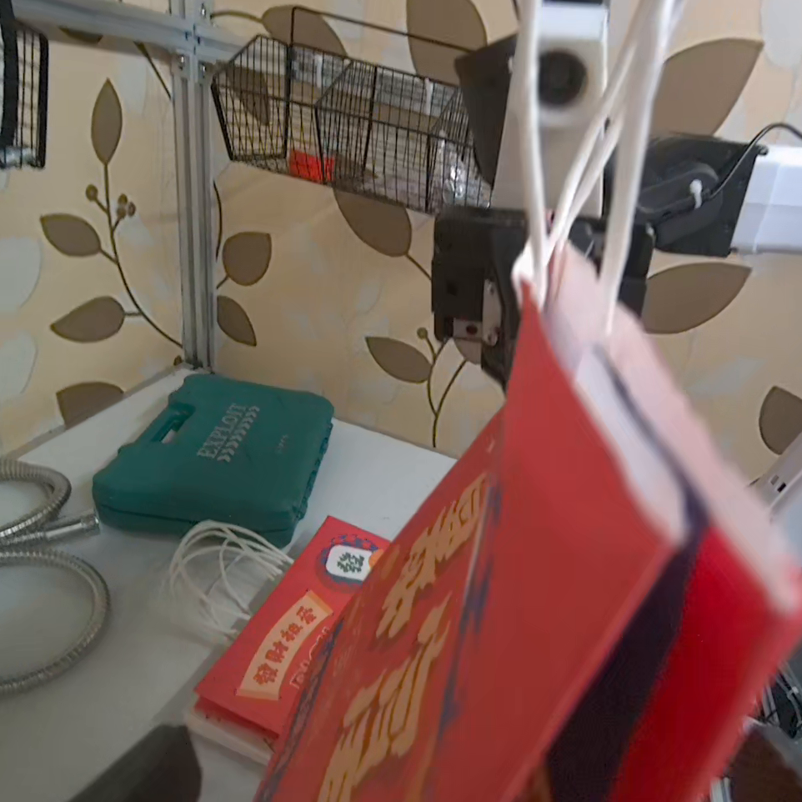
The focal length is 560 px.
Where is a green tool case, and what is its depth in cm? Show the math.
Location: (222, 463)
Endpoints: (129, 444), (313, 479)
Apparent size = √((313 - 129)² + (479 - 444)²) = 187 px
Real size ≈ 19.0 cm
Distance = focal length × real size / apparent size = 560 × 19.0 / 187 = 56.9 cm
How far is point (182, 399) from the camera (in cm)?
66.8
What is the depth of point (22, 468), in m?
0.570
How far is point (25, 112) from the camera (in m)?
0.396
